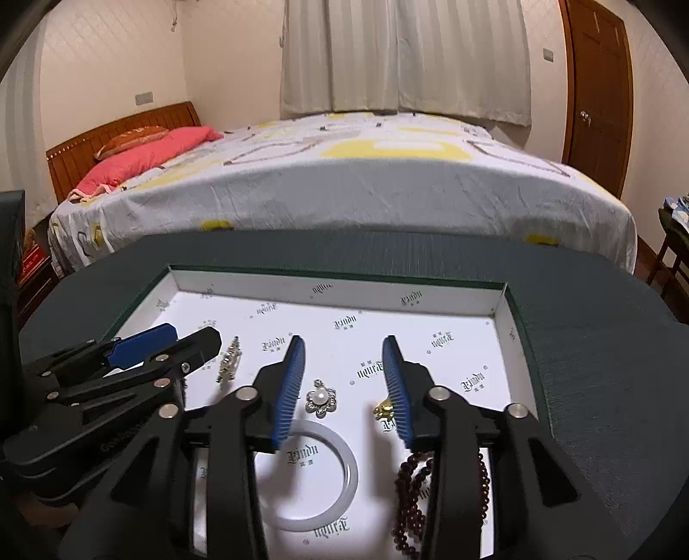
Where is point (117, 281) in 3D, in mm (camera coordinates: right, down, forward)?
(-368, 5, 315)

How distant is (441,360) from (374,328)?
5.7 centimetres

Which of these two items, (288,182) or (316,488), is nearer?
(316,488)

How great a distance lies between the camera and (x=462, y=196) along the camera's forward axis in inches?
13.60

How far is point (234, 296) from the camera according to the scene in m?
0.245

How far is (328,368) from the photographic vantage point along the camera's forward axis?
0.177 metres

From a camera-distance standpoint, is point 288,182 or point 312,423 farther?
point 288,182

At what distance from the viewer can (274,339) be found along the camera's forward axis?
201 mm

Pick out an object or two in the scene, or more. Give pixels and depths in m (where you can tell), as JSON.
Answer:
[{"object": "gold charm", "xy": [383, 409], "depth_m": 0.146}, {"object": "tray", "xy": [336, 289], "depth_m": 0.214}, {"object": "white bangle", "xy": [310, 478]}, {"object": "pearl flower pin", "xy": [321, 401], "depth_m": 0.156}, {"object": "brooch", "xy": [228, 360], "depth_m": 0.183}]

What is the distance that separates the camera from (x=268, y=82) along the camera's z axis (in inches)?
56.79

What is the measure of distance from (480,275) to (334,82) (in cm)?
162.4

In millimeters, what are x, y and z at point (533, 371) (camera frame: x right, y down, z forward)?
(114, 56, 122)

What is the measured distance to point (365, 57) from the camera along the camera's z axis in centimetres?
119.5

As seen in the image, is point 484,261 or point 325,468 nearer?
point 325,468

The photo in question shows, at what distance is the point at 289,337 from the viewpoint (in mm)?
202

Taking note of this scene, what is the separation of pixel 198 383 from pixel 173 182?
498 millimetres

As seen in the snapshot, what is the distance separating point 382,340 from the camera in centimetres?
19.3

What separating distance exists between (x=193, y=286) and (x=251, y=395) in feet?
0.731
